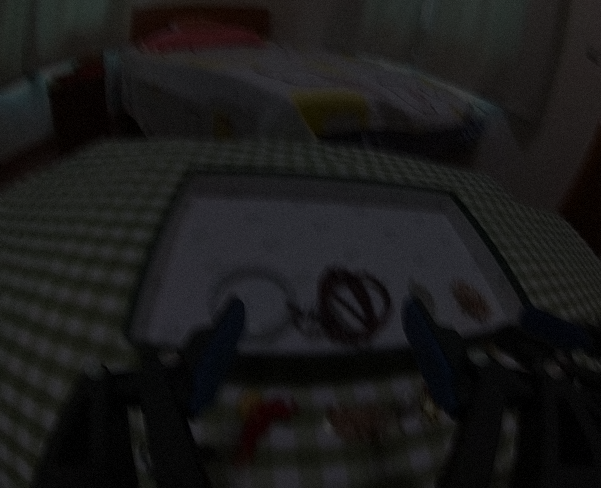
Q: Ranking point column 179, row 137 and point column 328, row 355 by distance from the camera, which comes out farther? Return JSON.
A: {"result": "point column 179, row 137"}
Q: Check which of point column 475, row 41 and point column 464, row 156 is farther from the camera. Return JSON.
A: {"result": "point column 464, row 156"}
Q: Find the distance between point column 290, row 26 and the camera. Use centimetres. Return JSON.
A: {"result_cm": 202.4}
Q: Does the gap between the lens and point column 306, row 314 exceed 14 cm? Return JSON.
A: {"result": true}
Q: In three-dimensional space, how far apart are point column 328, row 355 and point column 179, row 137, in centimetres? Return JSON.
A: {"result_cm": 91.3}
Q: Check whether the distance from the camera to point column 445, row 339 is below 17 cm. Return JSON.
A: {"result": true}
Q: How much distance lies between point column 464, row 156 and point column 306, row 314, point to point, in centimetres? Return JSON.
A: {"result_cm": 177.2}
